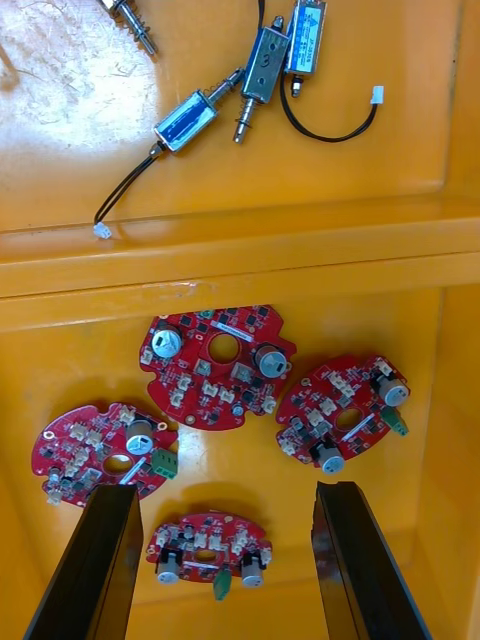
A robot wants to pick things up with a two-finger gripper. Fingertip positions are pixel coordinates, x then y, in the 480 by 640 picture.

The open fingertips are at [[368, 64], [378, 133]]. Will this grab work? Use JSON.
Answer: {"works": false, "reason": "slips"}

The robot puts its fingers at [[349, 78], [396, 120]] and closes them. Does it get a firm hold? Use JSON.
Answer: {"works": true}

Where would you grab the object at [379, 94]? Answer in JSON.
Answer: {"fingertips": [[323, 89], [411, 125]]}

